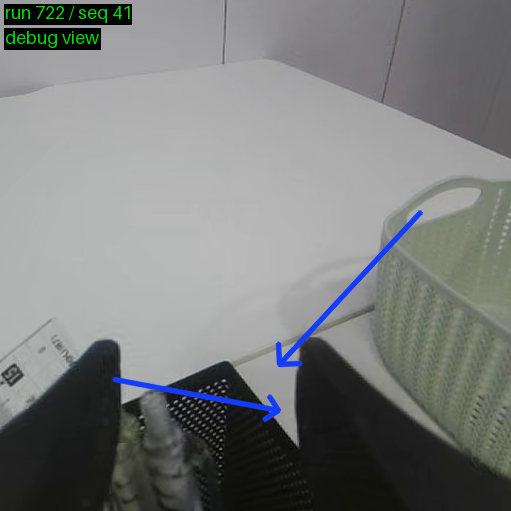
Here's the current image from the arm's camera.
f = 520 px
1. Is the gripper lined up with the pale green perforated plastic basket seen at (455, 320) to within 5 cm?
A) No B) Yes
A)
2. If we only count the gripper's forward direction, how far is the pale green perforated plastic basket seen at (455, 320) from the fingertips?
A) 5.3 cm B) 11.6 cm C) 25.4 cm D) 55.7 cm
B)
